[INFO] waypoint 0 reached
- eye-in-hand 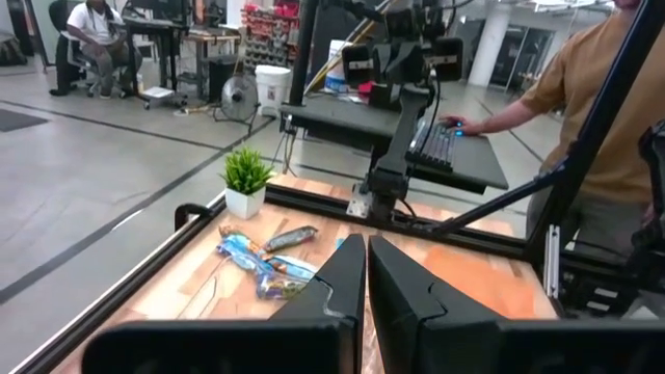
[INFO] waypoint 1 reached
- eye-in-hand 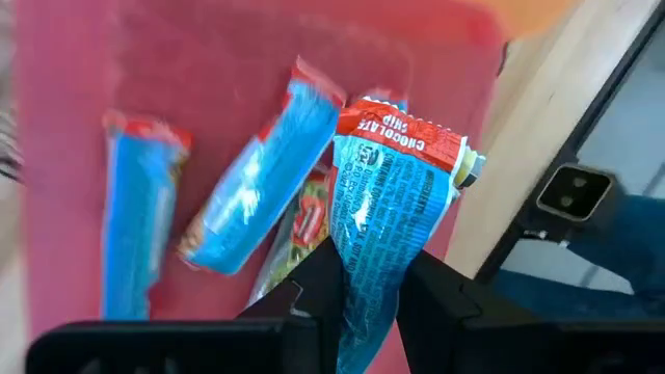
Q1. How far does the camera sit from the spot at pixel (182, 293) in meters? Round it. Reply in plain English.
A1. Around 0.2 m.

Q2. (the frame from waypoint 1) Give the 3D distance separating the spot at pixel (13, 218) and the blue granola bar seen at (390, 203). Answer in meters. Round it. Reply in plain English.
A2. I'd say 0.2 m.

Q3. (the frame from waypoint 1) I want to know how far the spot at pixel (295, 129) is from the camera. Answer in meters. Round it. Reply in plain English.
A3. I'd estimate 0.2 m.

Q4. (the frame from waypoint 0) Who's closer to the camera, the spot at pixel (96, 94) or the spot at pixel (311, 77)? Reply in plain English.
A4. The closer one is the spot at pixel (311, 77).

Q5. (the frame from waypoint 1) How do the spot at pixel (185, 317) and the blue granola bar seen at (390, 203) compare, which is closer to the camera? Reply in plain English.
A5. That's the blue granola bar seen at (390, 203).

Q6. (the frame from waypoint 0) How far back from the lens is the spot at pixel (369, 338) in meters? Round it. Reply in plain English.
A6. Maybe 0.5 m.

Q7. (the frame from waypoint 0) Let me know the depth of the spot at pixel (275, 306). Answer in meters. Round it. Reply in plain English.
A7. Roughly 0.5 m from the viewpoint.

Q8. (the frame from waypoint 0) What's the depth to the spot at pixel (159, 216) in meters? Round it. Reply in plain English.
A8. It's 1.9 m away.

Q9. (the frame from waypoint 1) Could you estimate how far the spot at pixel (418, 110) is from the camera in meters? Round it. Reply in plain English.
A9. I'd say 0.2 m.

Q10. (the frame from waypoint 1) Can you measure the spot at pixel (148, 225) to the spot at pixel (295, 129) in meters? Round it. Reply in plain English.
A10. Estimated: 0.1 m.

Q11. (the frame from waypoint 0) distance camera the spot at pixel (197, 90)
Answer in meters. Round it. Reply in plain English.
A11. Roughly 4.0 m.

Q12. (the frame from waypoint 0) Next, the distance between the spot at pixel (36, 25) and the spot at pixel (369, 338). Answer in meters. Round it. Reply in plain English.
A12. I'd say 4.9 m.

